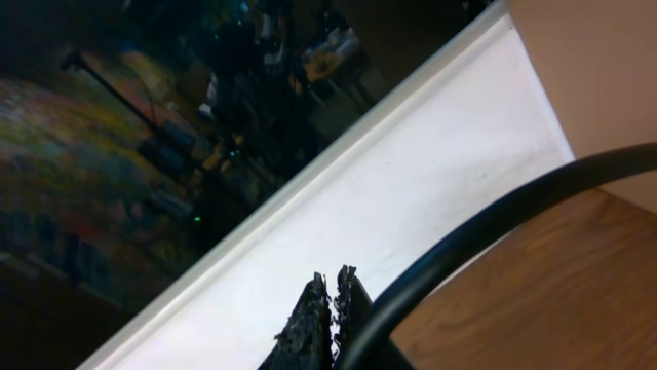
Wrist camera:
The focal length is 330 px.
For this image, determine the depth of the point at (587, 321). (in meters) Digits only. Answer: 0.497
Tell me how far into the scene the point at (315, 225) sits, measured from the camera. (in meters) Digits only. Answer: 0.589
farther from camera: the point at (370, 139) or the point at (32, 290)? Answer: point at (32, 290)
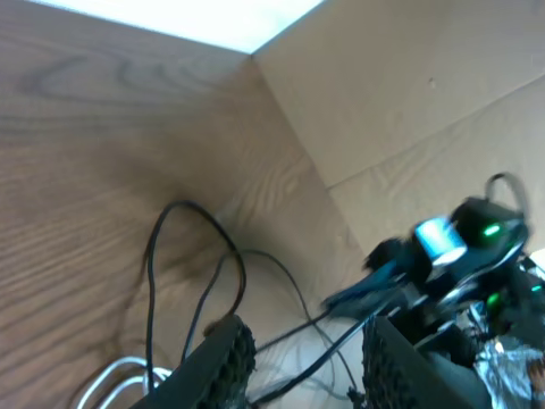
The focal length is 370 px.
For this image, determine the depth of the point at (526, 147). (in meters) Digits only. Answer: 0.848
Tell me how far into the scene the point at (9, 290) sits, measured from the camera. (in meters) Digits only. Answer: 0.277
farther from camera: the point at (120, 160) or the point at (267, 58)? Answer: point at (267, 58)
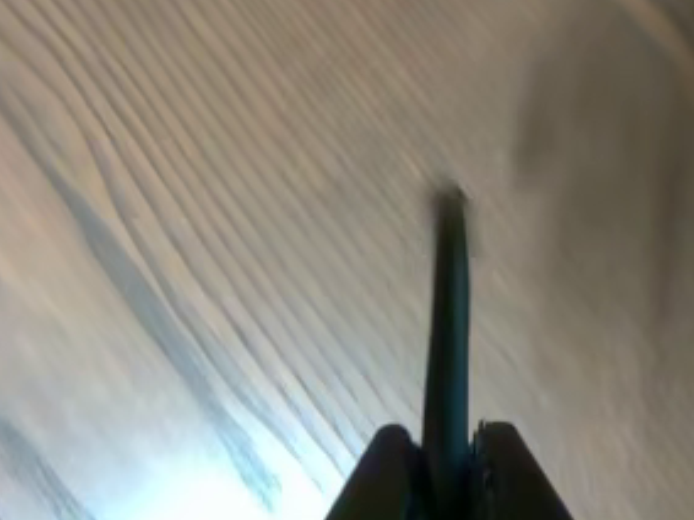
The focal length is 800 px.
For this image, determine the depth of the point at (3, 38). (in meters) Digits only. Answer: 0.290
Tell me how far into the scene the point at (23, 109) sits, measured from the camera. (in meters) Digits only. Answer: 0.287
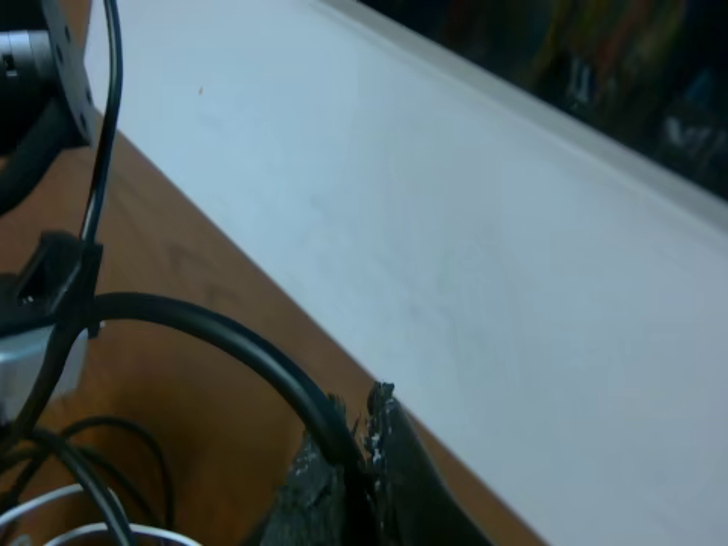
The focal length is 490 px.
For this image, determine the depth of the point at (543, 455). (in meters) Digits only. Answer: 0.540
Tell me how far into the scene the point at (423, 187) sits, measured from the camera. (in meters) Digits only. Answer: 0.565
